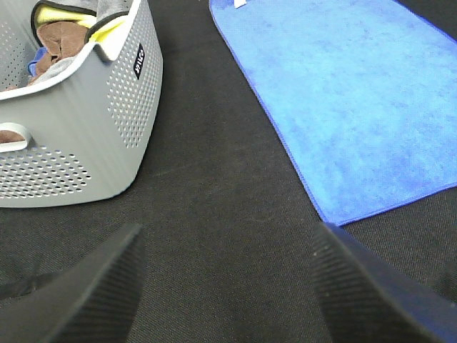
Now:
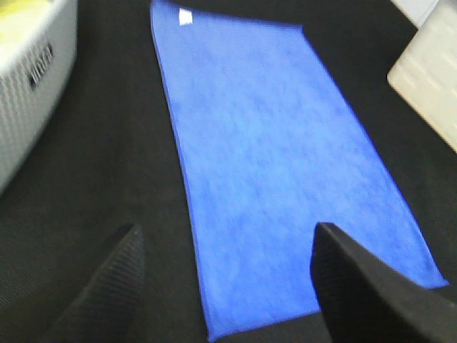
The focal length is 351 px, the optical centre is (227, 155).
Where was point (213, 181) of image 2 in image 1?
[299, 117]
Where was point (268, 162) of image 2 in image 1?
[347, 89]
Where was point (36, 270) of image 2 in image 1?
[178, 208]
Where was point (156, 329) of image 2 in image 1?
[280, 231]
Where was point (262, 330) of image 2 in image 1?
[377, 218]
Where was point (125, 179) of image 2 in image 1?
[224, 135]
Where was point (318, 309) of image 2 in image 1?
[432, 192]
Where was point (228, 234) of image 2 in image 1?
[324, 153]
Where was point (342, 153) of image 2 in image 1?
[424, 59]
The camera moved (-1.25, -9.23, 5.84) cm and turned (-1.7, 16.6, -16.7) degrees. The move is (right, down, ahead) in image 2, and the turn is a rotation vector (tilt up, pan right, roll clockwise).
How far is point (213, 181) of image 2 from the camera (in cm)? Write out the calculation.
Same point in image 1: (299, 117)
Lens distortion: small
Without the rotation = (299, 117) rotated by (1.7, -16.6, 16.7) degrees = (207, 115)
Shift in y = 115 - 181 = -66 px
Pixels from centre = 115 - 155 = -40 px
Depth = (focal length × move down - pixels from centre × move ahead) / shift = (351 × (-9.23) - (-40) × 5.84) / (-66) = (-3239.73 - (-233.6)) / (-66) = -3006.13 / (-66) = 45.5 cm
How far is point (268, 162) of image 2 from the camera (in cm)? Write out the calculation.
Same point in image 1: (347, 89)
Lens distortion: small
Without the rotation = (347, 89) rotated by (1.7, -16.6, 16.7) degrees = (257, 104)
Shift in y = 104 - 162 = -58 px
Pixels from centre = 104 - 155 = -51 px
Depth = (focal length × move down - pixels from centre × move ahead) / shift = (351 × (-9.23) - (-51) × 5.84) / (-58) = (-3239.73 - (-297.84)) / (-58) = -2941.89 / (-58) = 50.7 cm
